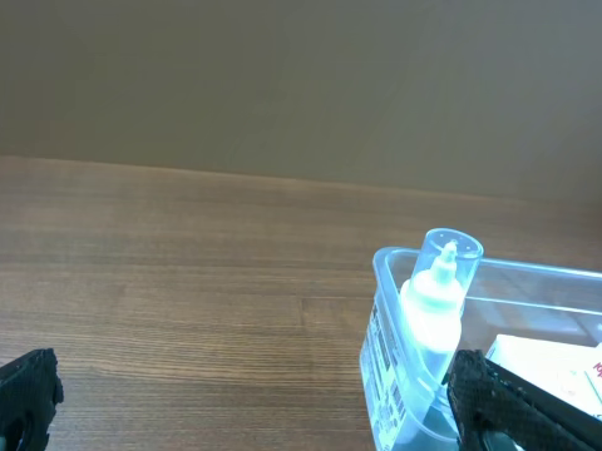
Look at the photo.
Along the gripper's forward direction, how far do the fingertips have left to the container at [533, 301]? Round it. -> 7 in
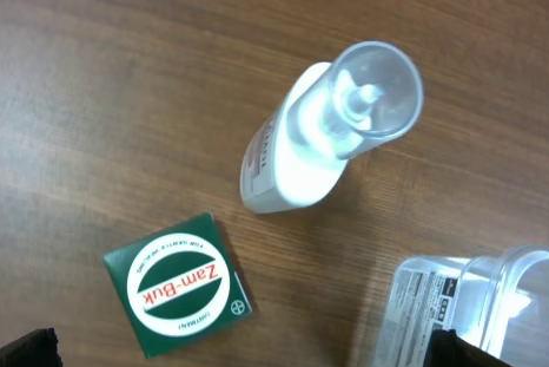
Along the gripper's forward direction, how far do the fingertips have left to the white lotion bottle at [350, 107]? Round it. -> 2 in
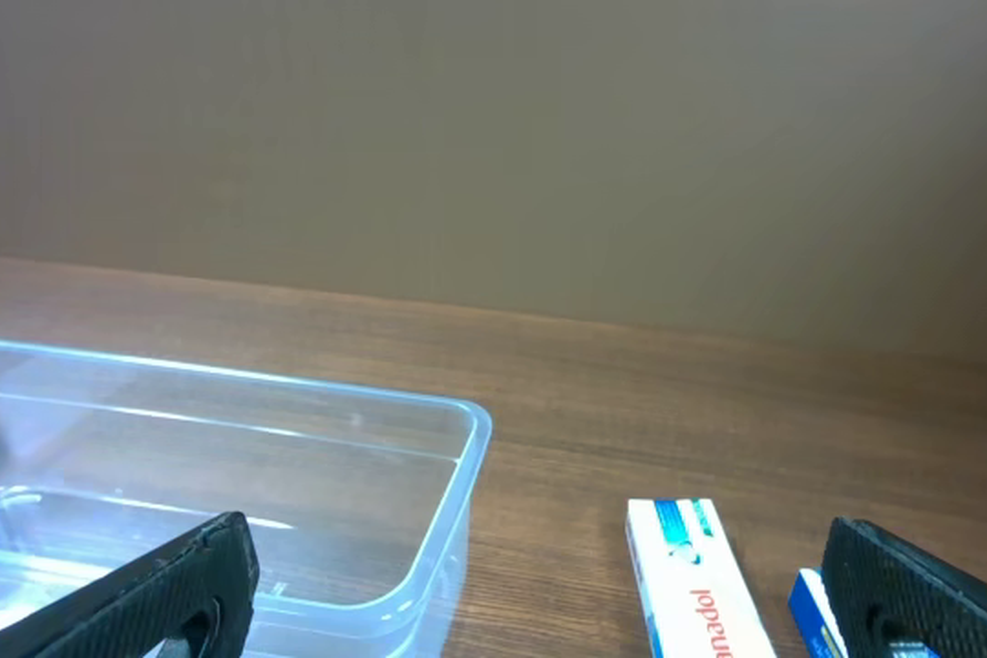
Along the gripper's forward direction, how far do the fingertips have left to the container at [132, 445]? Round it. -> 8 in
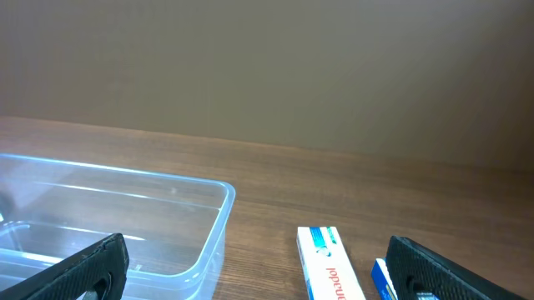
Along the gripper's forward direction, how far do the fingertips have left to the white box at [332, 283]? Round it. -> 5 in
